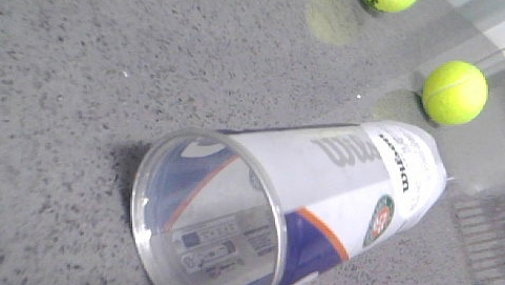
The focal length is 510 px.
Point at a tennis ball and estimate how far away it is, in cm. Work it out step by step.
Pixel: (456, 88)
Endpoints: (422, 93), (487, 93)
Span in the image = 487 - 422 = 65 px
Actual span ~ 6.6 cm
Depth = focal length * actual span / span in the image = 510 * 6.6 / 65 = 51.8 cm
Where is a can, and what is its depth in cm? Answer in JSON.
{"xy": [322, 211], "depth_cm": 20.1}
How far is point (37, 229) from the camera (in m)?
0.19
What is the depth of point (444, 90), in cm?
52.6
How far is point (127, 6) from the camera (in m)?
0.26
